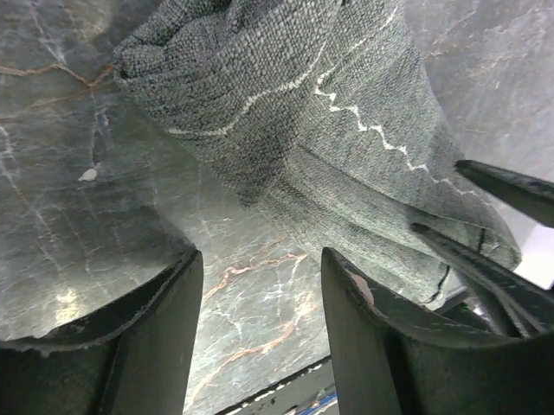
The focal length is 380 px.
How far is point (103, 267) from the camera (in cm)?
12.6
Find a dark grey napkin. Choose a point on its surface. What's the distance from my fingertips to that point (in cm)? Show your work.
Where the fingertips would meet: pixel (258, 255), depth ≈ 14.9 cm
Dark grey napkin: pixel (281, 84), depth ≈ 9.4 cm
Forward = object depth - fingertip depth = 9.4 - 14.9 = -5.5 cm
Right of the fingertips ≈ 0.6 cm
Down from the fingertips ≈ -5.0 cm
Total distance = √(forward² + right² + down²) = √((-5.5)² + 0.6² + (-5.0)²) = 7.5 cm
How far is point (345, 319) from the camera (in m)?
0.098
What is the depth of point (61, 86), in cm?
9.3
